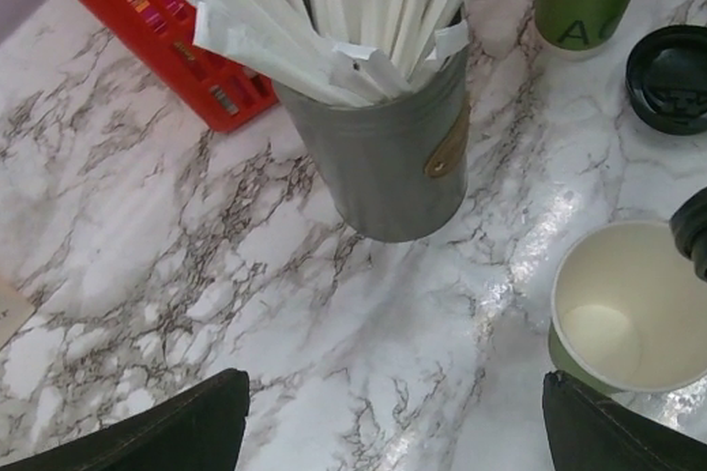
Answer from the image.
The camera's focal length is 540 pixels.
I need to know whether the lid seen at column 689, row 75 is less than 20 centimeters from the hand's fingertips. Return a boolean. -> false
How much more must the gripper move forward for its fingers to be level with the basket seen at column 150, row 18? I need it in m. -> 0.250 meters
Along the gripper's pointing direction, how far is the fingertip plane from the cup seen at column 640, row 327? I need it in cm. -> 14.3 centimeters
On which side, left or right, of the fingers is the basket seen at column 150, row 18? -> left
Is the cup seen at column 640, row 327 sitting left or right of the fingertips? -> right
